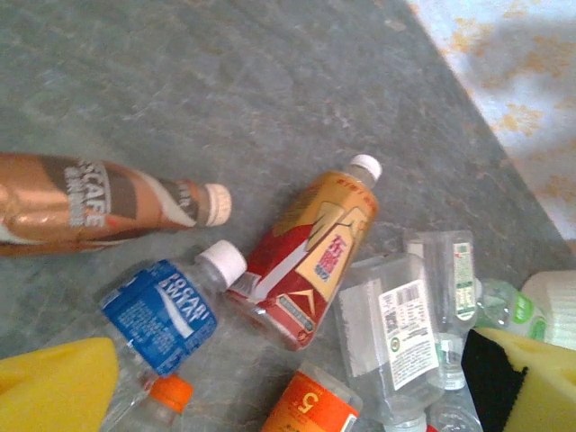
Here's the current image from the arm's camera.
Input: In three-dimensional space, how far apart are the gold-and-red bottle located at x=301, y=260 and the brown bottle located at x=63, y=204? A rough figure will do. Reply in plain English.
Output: Straight-line distance, the gold-and-red bottle located at x=301, y=260 to the brown bottle located at x=63, y=204: 150 mm.
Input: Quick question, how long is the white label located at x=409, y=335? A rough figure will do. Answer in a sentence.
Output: The true length of the white label located at x=409, y=335, not its pixel size, is 83 mm.
